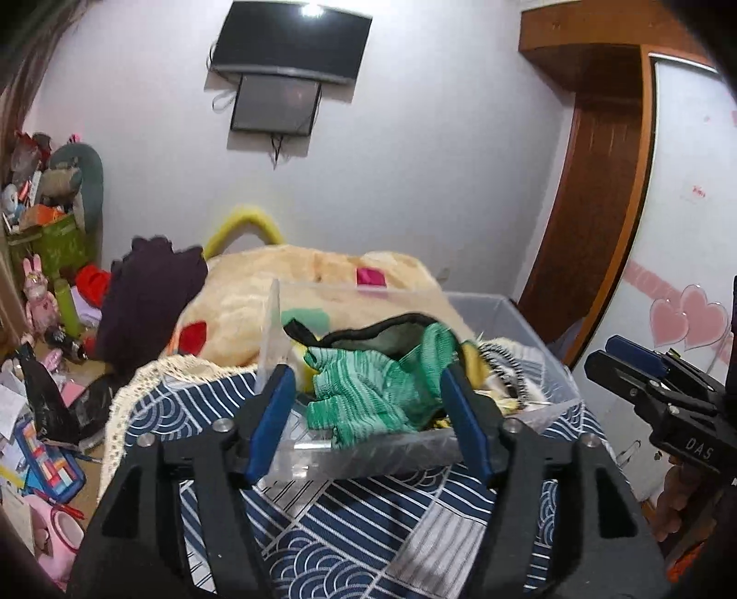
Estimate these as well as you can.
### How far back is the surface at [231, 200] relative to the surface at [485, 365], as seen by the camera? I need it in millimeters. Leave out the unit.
1059

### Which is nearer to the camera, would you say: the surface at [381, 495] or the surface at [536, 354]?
surface at [381, 495]

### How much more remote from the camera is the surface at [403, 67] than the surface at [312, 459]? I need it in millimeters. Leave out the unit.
1007

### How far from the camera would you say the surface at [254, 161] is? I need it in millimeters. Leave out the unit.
1204

